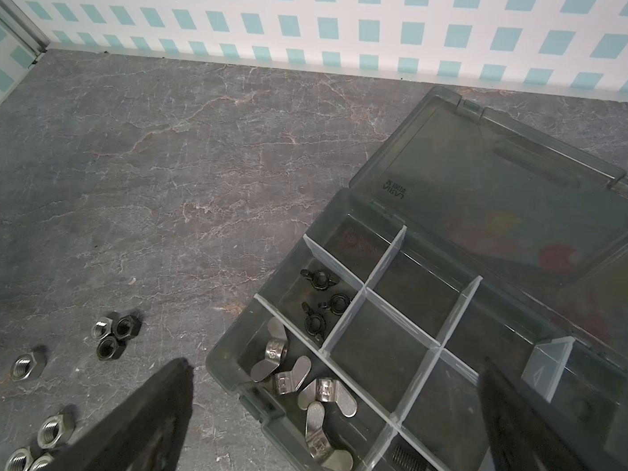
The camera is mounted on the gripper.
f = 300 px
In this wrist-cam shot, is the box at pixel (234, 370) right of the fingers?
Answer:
No.
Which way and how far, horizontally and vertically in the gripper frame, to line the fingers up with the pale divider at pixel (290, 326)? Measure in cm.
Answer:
The alignment correction needed for the pale divider at pixel (290, 326) in gripper coordinates is 3.8 cm to the left and 10.0 cm down.
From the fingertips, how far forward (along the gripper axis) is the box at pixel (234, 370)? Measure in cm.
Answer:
That'd be 12.1 cm.
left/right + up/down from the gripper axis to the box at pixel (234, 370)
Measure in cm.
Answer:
The alignment correction needed for the box at pixel (234, 370) in the gripper's frame is 9.4 cm to the left and 15.5 cm down.
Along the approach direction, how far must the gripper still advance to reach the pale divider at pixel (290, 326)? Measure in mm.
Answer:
The pale divider at pixel (290, 326) is 117 mm ahead.
